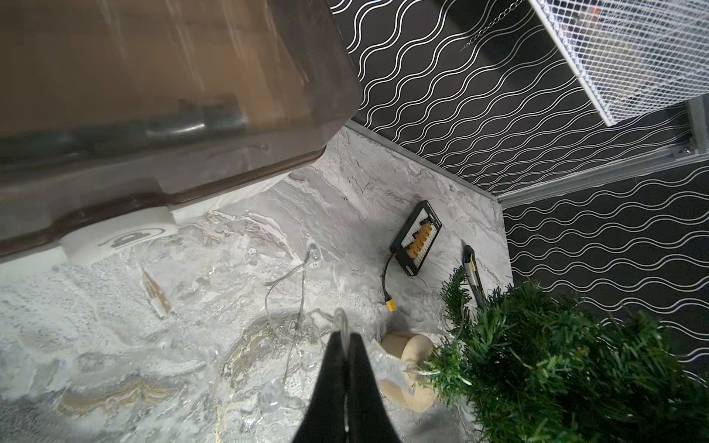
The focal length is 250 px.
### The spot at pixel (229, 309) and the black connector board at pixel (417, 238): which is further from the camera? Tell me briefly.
The more distant is the black connector board at pixel (417, 238).

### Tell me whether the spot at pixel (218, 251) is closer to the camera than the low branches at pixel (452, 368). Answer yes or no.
No

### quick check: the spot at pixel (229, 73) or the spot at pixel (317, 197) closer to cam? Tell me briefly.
The spot at pixel (229, 73).

